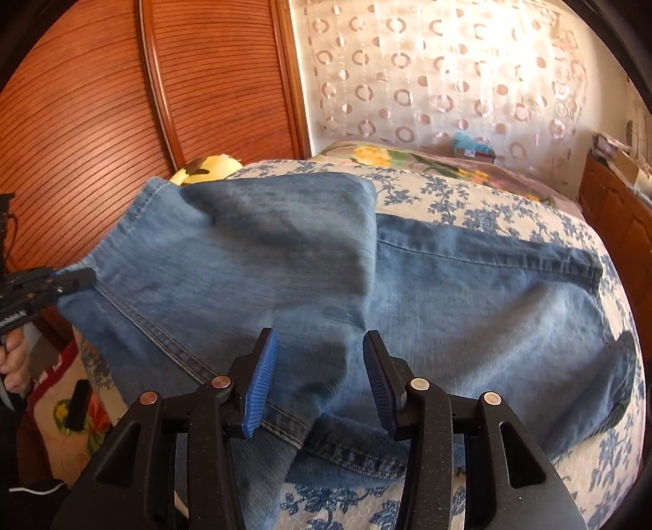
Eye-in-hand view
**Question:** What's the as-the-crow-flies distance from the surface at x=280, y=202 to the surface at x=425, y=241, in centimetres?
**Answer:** around 13.5 centimetres

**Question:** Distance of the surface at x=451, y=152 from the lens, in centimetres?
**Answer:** around 160.0 centimetres

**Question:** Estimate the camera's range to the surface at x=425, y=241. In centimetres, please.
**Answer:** around 21.6 centimetres

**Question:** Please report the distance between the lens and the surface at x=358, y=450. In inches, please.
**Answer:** around 3.4 inches

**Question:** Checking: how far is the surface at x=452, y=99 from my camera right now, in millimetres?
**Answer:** around 1327 millimetres

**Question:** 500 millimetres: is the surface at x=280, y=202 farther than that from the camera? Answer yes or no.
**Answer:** no

